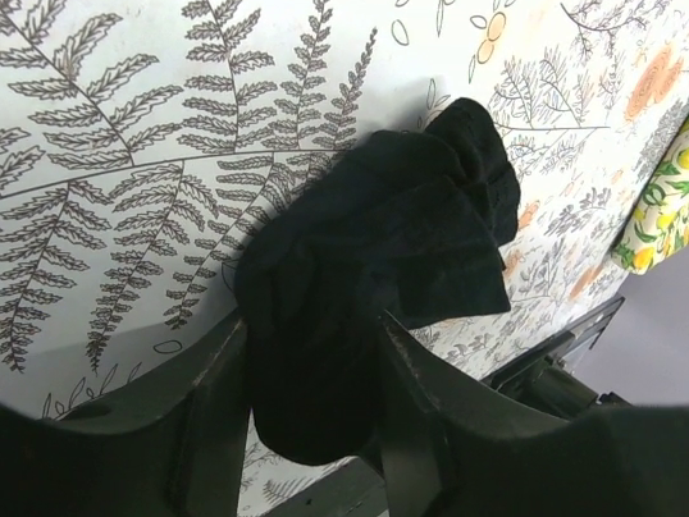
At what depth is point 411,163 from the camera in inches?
5.72

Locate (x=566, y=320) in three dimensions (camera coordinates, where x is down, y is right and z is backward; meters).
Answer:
(0.064, 0.230, -0.533)

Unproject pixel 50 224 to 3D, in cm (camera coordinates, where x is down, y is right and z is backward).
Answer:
(-0.7, -5.7, -9.4)

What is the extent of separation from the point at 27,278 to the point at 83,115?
1.37 inches

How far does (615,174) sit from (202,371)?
0.36 meters

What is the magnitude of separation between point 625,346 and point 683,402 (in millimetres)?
96

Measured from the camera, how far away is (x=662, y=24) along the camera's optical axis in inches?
10.70

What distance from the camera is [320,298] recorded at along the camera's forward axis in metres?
0.14

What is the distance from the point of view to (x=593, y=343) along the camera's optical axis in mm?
752

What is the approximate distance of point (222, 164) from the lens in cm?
11.6

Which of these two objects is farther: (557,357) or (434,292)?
(557,357)

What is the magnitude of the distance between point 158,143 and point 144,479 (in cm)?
7.2

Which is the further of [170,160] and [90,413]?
[170,160]

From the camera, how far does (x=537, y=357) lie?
50.4 cm

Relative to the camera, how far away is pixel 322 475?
0.27 metres

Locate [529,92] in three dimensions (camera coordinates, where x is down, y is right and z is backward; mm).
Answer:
(-67, 75, -206)

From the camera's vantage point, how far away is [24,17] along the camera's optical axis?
0.243ft

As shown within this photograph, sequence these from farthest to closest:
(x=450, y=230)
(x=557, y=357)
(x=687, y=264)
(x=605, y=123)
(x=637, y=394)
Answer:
(x=637, y=394) > (x=687, y=264) > (x=557, y=357) > (x=605, y=123) > (x=450, y=230)

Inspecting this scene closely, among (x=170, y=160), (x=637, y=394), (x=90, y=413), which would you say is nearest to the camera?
(x=90, y=413)

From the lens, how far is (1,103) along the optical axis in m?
0.08

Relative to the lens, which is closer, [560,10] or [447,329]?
[560,10]

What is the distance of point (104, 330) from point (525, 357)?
0.44 metres

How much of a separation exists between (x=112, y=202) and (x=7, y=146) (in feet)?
0.07
